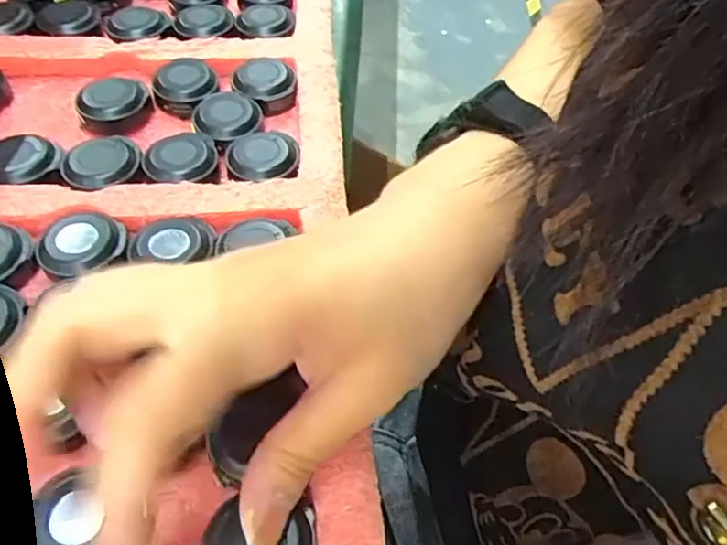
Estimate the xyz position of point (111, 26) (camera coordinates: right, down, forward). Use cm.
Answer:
(-12.3, -12.0, 29.9)

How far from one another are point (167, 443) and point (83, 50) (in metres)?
0.229

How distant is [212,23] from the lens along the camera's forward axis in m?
0.303

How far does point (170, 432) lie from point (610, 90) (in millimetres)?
134

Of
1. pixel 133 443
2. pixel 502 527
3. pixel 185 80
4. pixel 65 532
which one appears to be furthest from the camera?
pixel 185 80

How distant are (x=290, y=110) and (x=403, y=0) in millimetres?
1715

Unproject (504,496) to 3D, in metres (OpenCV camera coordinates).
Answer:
(0.054, 0.086, 0.235)

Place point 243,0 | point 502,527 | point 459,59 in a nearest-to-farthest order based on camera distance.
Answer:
point 502,527
point 243,0
point 459,59

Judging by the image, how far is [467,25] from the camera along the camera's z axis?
1.818 m

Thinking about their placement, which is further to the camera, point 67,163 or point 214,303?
point 67,163

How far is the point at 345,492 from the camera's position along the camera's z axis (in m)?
0.171

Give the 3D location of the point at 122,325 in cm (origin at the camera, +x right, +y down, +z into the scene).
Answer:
(-5.7, 1.3, 14.6)

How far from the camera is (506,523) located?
234 mm

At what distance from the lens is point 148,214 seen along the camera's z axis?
0.230 m

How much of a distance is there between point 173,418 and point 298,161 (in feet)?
0.463

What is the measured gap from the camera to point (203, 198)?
0.234 m

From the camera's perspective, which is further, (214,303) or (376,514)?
(376,514)

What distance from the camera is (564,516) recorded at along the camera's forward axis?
0.220 metres

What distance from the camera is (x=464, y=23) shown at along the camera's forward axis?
1828 millimetres

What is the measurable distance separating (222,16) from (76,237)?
0.495ft

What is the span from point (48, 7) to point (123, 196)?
5.75 inches

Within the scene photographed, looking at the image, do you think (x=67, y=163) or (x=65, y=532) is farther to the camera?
(x=67, y=163)

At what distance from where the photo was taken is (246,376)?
13.9 centimetres
